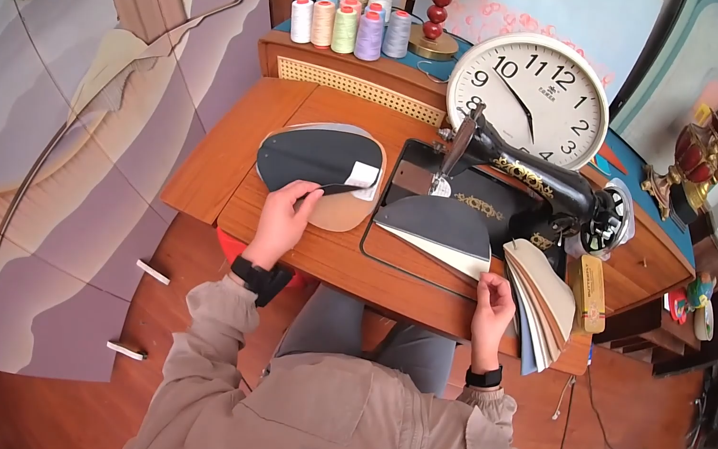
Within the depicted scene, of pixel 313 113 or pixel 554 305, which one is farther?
pixel 313 113

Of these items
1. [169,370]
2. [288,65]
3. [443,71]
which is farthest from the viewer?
[288,65]

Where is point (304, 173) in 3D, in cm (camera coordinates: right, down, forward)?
(-9.3, -8.7, 49.2)

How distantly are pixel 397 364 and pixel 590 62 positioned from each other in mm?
953

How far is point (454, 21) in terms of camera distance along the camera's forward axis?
0.632m

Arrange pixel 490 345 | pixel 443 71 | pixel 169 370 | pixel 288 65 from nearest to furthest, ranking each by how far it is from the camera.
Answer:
pixel 169 370 < pixel 490 345 < pixel 443 71 < pixel 288 65

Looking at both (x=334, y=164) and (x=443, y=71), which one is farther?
(x=443, y=71)

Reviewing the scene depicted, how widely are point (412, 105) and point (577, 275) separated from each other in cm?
51.2

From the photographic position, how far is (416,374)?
588 mm

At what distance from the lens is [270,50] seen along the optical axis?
606 millimetres

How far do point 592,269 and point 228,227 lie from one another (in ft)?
2.323

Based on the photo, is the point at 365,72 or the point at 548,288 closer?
the point at 548,288

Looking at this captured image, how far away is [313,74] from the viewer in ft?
2.088

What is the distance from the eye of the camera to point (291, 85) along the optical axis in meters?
0.647

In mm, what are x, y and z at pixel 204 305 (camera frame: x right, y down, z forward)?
(-198, 105, 330)

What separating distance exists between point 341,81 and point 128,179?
82.0cm

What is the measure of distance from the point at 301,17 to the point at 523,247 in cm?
64.1

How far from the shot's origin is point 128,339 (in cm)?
92.3

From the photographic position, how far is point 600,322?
41.0 cm

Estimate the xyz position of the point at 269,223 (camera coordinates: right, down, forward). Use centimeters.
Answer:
(-12.0, -0.2, 37.9)

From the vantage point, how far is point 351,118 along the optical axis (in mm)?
598

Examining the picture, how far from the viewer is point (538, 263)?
0.455m

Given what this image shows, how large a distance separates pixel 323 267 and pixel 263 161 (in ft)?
0.703
